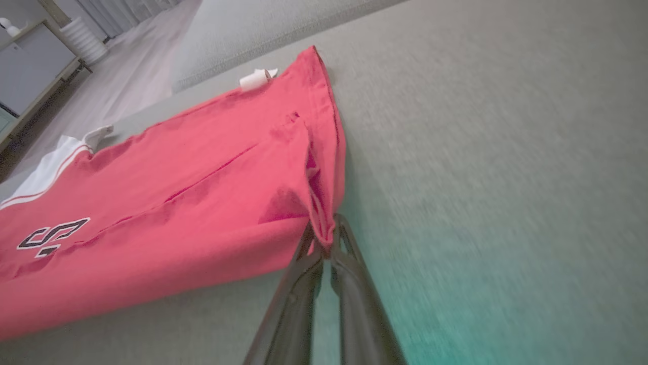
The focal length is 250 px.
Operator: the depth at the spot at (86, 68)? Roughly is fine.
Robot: 2203 millimeters
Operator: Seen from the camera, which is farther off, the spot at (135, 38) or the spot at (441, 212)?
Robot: the spot at (135, 38)
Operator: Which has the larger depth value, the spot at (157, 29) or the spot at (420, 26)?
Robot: the spot at (157, 29)
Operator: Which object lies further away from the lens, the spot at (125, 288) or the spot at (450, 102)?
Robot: the spot at (450, 102)
